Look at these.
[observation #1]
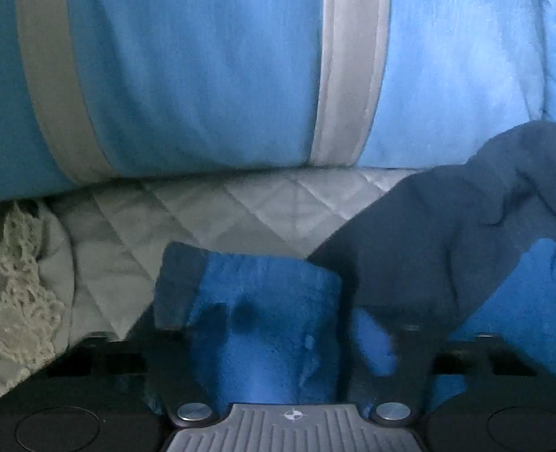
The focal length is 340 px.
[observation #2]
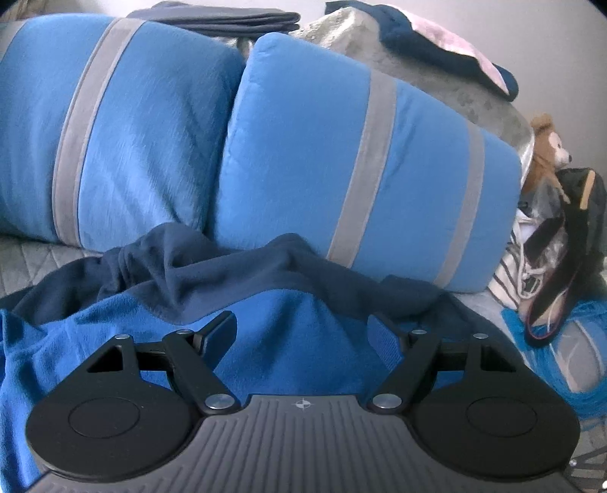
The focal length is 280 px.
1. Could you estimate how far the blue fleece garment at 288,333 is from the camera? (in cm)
~22.8 centimetres
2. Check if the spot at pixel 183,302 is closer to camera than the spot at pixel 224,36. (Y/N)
Y
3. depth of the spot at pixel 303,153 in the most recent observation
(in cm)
~34.7 centimetres
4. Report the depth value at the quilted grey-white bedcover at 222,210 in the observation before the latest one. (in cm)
~27.2 centimetres
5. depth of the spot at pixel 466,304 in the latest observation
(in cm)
~49.7 centimetres
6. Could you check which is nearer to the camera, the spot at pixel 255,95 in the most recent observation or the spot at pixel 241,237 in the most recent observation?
The spot at pixel 255,95 in the most recent observation
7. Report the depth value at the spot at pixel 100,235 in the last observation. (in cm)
~29.8 centimetres
